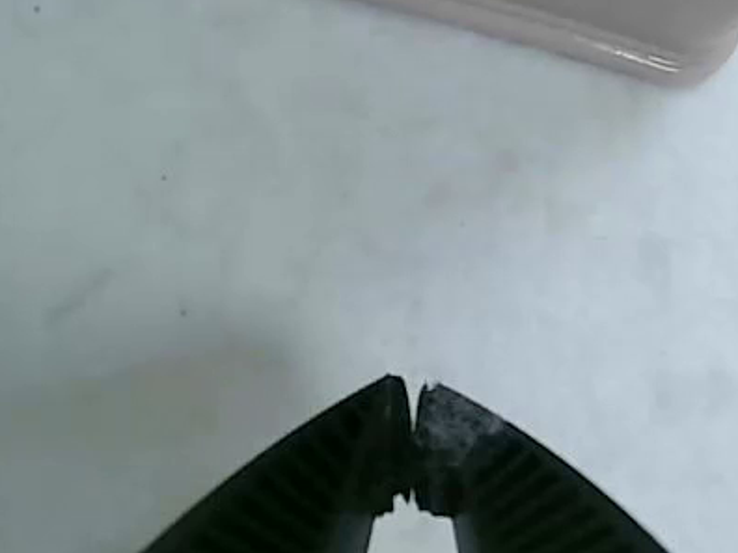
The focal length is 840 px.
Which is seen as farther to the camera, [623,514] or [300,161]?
[300,161]

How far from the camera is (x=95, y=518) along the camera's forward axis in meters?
0.14

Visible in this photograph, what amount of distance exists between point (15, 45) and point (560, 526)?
13.1cm

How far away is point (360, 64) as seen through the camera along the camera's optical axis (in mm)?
175

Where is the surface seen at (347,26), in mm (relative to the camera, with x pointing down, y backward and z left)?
(-51, -176, 4)

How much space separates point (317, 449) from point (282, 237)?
2.24 inches

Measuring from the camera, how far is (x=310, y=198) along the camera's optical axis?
16.6cm

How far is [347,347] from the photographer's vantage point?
0.523 ft

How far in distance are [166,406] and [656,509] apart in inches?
3.78

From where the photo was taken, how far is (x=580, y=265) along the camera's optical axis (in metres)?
0.17

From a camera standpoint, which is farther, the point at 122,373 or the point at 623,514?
the point at 122,373

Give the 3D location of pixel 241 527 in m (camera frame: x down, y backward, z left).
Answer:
(0.030, -0.101, 0.015)

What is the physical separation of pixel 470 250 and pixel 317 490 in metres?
0.07

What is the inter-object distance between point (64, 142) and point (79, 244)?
1.9cm

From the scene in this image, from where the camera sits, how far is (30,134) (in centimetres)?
16.1

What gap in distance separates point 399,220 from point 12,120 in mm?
71

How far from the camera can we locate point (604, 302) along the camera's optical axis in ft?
0.56

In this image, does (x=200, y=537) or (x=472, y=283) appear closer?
(x=200, y=537)

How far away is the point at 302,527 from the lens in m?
0.10

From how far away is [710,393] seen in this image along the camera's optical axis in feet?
0.56

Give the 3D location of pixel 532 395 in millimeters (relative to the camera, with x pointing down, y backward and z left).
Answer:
(24, -163, -32)
